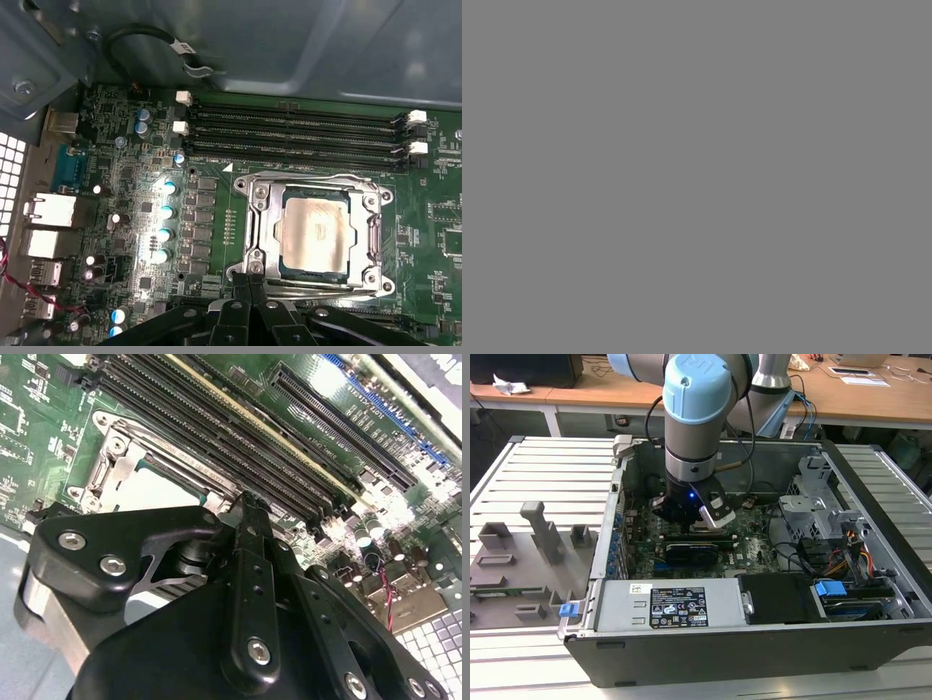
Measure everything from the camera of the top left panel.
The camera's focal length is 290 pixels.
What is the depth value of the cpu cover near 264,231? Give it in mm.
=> 174 millimetres
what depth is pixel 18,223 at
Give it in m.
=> 0.15 metres
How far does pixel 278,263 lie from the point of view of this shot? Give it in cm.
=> 17 centimetres
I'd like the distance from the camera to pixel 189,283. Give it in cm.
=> 17 centimetres
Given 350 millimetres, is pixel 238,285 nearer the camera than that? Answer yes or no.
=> yes
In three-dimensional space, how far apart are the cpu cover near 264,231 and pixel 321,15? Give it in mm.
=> 117 millimetres
